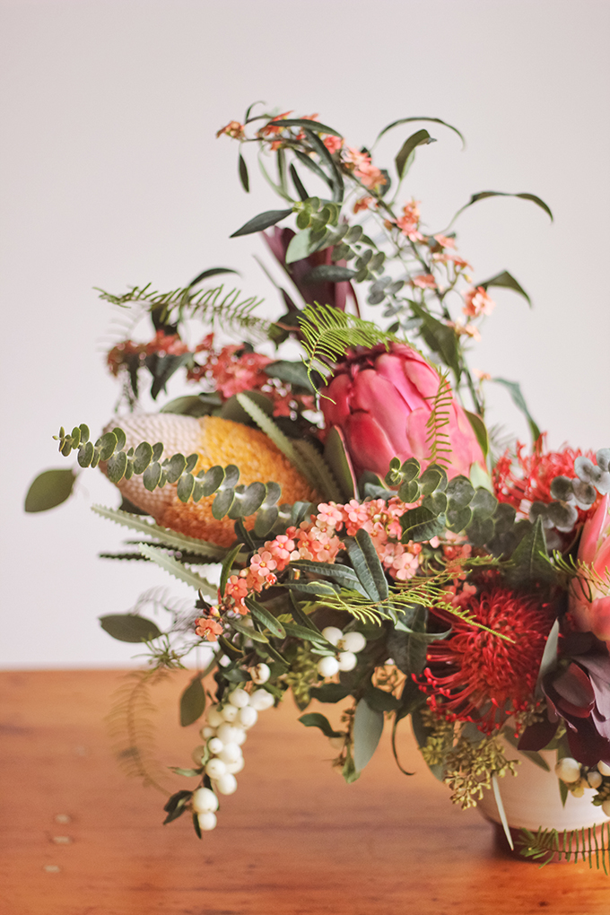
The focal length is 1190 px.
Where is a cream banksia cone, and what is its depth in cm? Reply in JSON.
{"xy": [209, 453], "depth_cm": 68.4}
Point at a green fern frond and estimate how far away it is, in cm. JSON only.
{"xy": [195, 307], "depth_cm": 75.0}
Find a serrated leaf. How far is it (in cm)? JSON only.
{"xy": [162, 534], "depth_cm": 67.9}
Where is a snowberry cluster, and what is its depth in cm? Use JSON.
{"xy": [228, 743], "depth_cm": 69.4}
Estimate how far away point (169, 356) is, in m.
0.761
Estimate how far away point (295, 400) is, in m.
0.749
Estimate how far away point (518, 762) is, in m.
0.718
